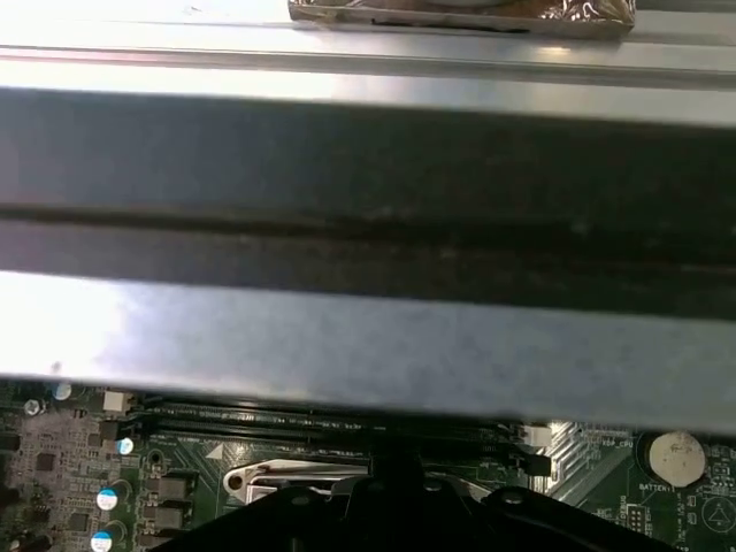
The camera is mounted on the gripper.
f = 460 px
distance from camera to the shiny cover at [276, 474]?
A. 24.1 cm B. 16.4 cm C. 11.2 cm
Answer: B
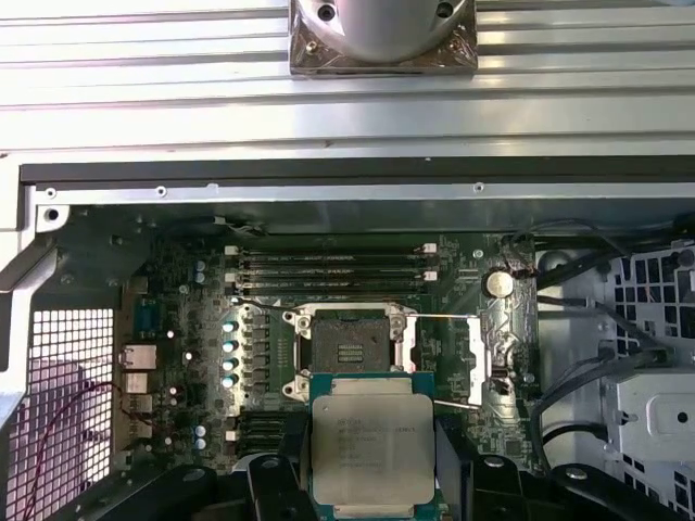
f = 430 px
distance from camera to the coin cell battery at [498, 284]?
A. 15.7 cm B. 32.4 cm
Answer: B
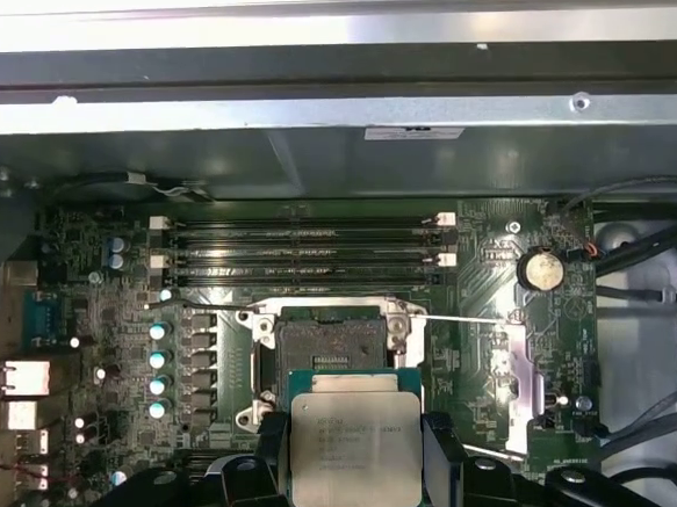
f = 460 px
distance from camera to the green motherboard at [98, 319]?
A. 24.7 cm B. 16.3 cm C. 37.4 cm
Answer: A
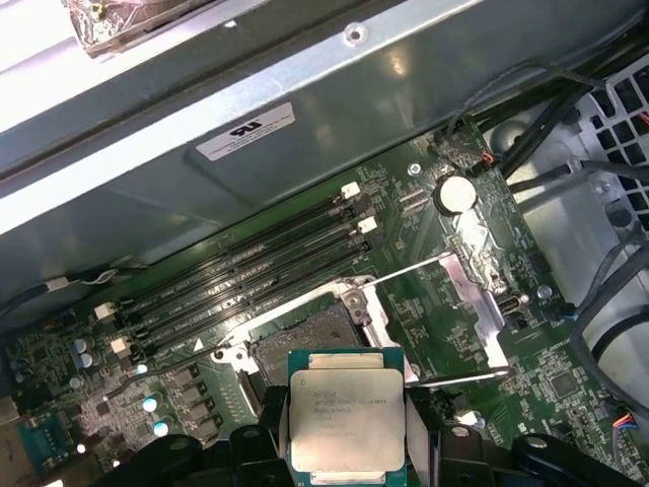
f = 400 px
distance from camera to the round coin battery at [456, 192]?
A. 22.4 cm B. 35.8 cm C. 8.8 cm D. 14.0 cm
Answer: A
